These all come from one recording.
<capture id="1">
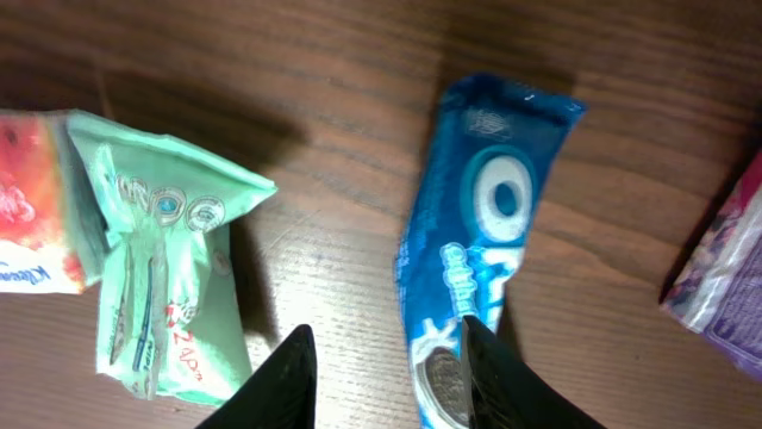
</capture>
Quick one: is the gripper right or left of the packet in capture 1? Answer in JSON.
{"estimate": "left"}
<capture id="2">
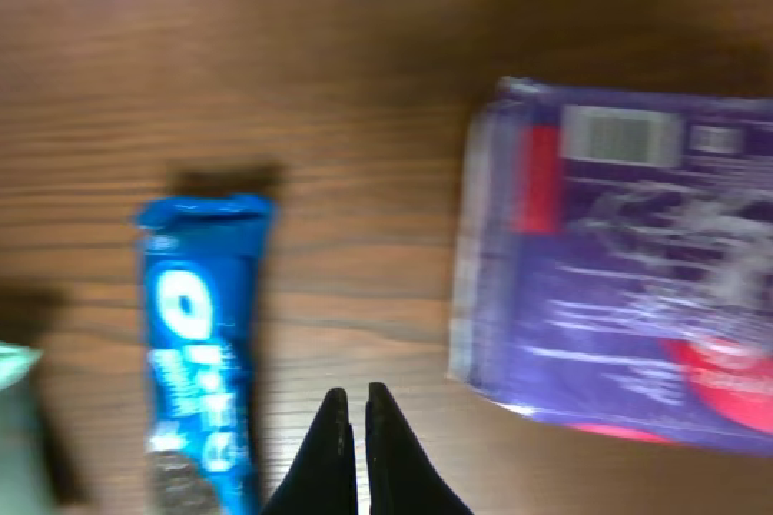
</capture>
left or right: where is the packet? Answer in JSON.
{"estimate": "left"}
